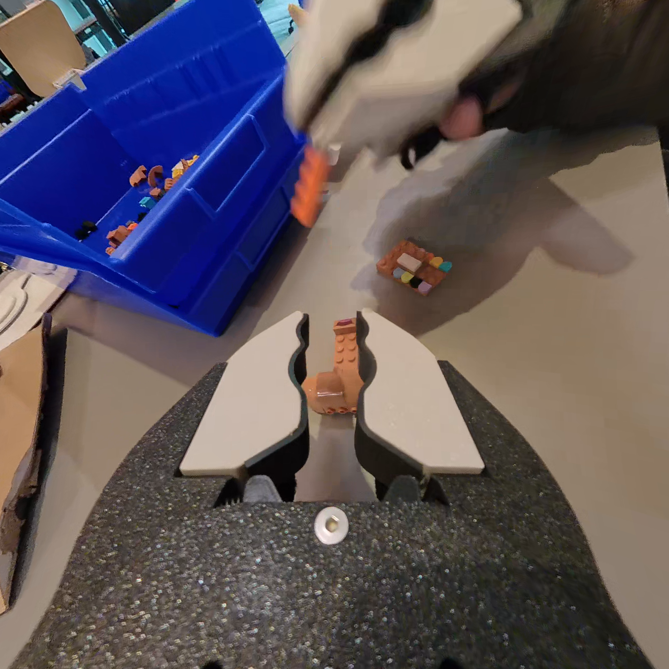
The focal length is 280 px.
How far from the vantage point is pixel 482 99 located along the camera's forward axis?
13.8cm

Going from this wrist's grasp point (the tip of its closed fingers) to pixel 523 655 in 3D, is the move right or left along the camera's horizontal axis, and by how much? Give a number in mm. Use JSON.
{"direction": "right", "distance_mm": 26}

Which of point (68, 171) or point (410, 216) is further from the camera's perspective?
point (68, 171)

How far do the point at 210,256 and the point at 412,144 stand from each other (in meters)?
0.15

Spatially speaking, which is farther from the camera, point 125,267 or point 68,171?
point 68,171

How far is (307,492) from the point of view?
6.36 inches

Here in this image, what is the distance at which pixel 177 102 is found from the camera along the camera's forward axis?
0.28m

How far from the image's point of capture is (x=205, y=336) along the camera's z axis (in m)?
0.24

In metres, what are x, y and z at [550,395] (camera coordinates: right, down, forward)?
(0.117, 0.033, 0.152)

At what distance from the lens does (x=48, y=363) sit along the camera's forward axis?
0.29 meters

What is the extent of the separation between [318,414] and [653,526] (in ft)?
0.53

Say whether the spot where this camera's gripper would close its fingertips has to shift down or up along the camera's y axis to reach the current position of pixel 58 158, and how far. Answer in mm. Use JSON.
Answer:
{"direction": "up", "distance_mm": 188}

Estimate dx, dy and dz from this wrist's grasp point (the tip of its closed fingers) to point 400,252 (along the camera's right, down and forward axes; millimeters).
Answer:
(52, -55, 75)

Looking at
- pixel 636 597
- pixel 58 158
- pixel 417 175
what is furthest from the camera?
pixel 58 158

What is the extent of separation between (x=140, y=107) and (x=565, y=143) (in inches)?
16.29

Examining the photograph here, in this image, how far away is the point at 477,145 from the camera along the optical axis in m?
0.27

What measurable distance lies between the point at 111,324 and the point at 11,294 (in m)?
0.21

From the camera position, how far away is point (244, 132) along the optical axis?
7.56 inches

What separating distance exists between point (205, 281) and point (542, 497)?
0.683 ft

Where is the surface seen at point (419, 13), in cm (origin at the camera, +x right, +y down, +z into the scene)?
(3.4, -12.9, 11.3)

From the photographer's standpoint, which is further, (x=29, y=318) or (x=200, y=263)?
(x=29, y=318)

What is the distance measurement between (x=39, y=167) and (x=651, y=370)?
0.54 metres

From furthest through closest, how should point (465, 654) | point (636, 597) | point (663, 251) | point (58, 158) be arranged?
point (58, 158) > point (663, 251) > point (636, 597) > point (465, 654)

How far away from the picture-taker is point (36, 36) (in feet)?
3.93

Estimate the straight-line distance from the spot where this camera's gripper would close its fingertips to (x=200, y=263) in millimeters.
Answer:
114

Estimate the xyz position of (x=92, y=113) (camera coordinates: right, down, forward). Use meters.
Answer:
(-0.286, -0.261, 0.332)

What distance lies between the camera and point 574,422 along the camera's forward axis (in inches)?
5.61
